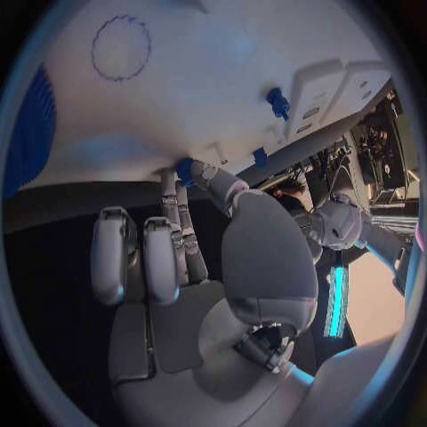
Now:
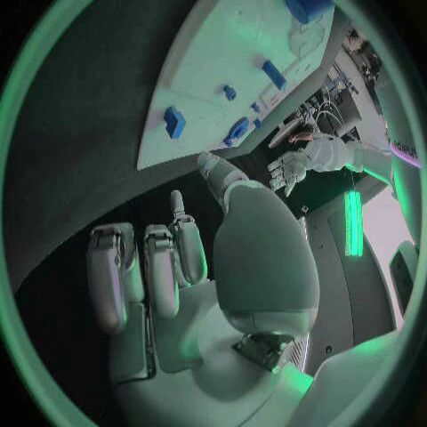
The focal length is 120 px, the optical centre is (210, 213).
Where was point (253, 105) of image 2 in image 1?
[274, 93]
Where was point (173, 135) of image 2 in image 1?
moved
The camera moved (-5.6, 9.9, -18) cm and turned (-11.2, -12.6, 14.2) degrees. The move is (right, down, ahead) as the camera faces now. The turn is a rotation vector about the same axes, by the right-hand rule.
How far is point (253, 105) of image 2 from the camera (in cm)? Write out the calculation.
Match in image 1: (274, 93)
Lens distortion: too large to triangulate
Depth ≈ 22.1 cm
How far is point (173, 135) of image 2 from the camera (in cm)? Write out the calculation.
Match in image 1: it moved, so can't triangulate
Depth ≈ 11.8 cm
